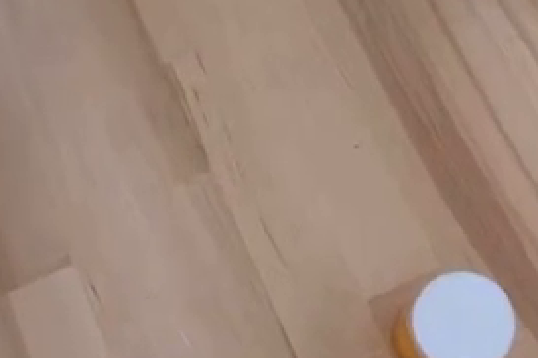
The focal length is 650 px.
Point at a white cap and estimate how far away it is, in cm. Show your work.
Location: (464, 325)
Edges: (410, 327), (514, 313)
Span in pixels = √((514 − 410)² + (327 − 313)²) = 105 px
True span ≈ 4.6 cm
Distance = focal length × true span ÷ span in pixels = 650 × 4.6 ÷ 105 = 28.5 cm
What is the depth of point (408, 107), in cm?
37.4
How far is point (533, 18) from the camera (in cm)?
38.2
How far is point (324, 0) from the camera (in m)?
0.390
